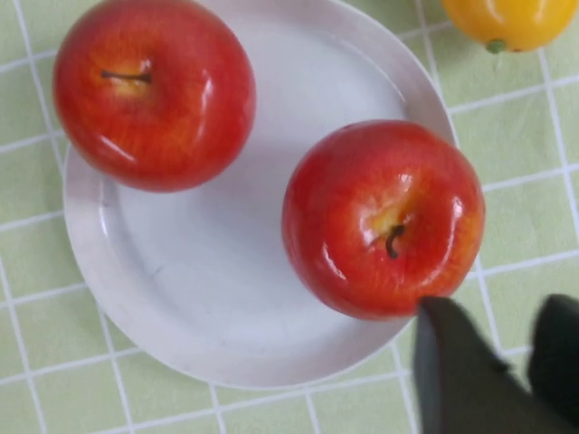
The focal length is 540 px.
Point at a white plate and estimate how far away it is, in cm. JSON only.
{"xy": [227, 298], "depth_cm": 27.9}
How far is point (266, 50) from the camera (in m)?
0.268
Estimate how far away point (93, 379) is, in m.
0.293
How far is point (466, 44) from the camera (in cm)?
25.7
